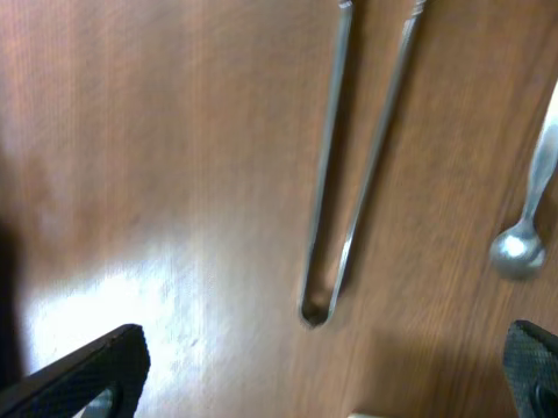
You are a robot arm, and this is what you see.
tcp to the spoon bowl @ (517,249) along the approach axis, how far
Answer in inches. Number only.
4
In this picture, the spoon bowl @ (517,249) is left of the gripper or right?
right
